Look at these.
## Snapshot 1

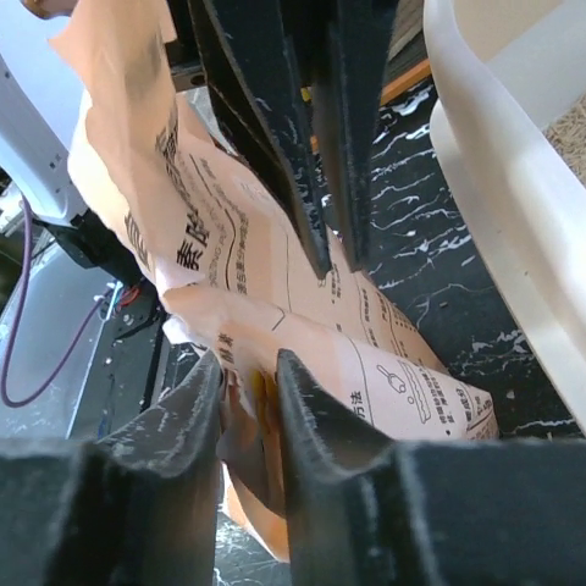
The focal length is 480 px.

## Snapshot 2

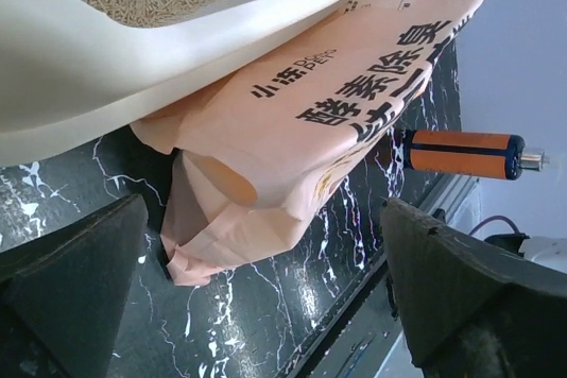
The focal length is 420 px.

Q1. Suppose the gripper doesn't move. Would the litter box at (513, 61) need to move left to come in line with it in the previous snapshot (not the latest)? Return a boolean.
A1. True

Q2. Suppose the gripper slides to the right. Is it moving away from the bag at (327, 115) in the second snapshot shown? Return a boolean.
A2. False

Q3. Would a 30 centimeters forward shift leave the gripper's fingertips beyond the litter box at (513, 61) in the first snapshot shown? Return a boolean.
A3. True

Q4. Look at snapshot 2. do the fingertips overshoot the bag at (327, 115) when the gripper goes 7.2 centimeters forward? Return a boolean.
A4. True

